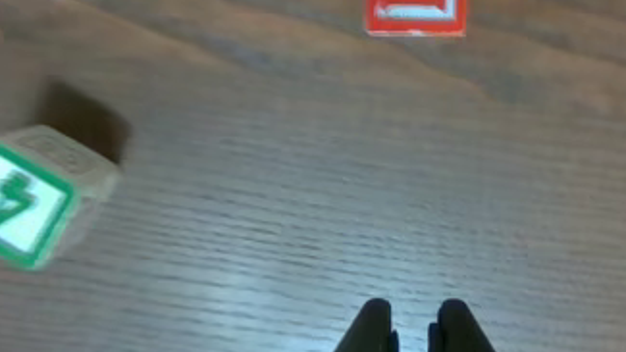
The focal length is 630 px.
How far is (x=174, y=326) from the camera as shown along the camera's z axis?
0.234m

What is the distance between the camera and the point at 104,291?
23.4 centimetres

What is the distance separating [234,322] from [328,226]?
0.048 metres

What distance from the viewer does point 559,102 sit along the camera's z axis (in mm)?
204

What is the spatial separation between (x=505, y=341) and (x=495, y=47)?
0.105 meters

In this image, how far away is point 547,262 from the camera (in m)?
0.216

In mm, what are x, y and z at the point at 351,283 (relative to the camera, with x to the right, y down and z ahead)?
(14, 37, 225)

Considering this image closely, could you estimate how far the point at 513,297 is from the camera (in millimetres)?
220

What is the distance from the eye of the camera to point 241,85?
0.700 feet

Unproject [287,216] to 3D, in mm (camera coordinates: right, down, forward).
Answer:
(-8, 14, 222)

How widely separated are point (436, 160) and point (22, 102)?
139 millimetres

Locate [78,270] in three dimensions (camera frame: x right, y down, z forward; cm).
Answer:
(-7.9, 3.2, 23.3)

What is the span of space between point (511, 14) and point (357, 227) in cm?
9.0

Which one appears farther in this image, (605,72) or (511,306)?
(511,306)

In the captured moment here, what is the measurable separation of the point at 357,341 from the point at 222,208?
147 millimetres

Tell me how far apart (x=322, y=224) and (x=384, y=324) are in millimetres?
136

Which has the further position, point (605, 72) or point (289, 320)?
point (289, 320)

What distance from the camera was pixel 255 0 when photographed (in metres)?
0.207

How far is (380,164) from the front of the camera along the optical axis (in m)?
0.215

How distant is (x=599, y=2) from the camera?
0.195 m
